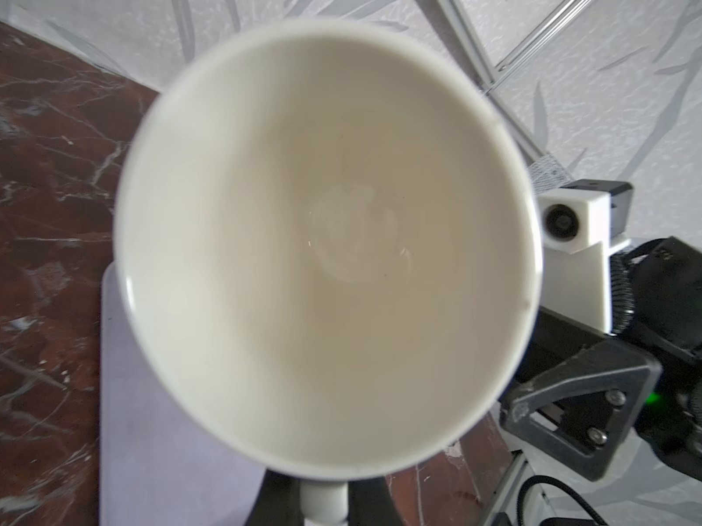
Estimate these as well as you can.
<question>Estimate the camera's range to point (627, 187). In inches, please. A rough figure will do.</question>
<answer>7 inches</answer>
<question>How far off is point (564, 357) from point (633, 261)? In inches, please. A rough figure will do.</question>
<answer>4 inches</answer>
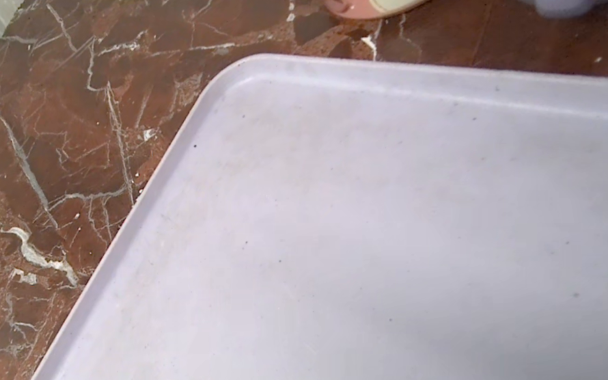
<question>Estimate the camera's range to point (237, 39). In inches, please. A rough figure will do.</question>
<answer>14 inches</answer>
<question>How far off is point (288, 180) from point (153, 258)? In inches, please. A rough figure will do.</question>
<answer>4 inches</answer>
